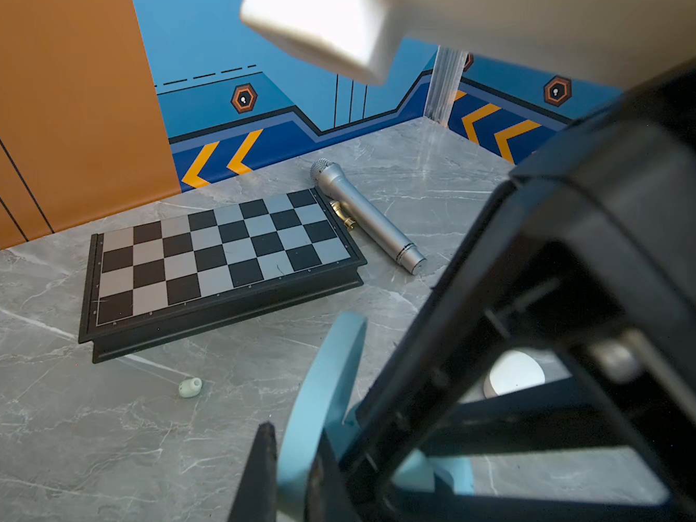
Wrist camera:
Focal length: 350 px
- Does the camera see the silver microphone seen at (366,218) from a shorter distance than the folded chessboard seen at (220,255)?
A: Yes B: No
- B: No
- Does the camera see the spot at (342,453) from a shorter distance than the spot at (106,512)?
A: Yes B: No
- A: Yes
- Does the camera see the spot at (498,134) from a shorter distance than the spot at (288,309)?
A: Yes B: No
- B: No
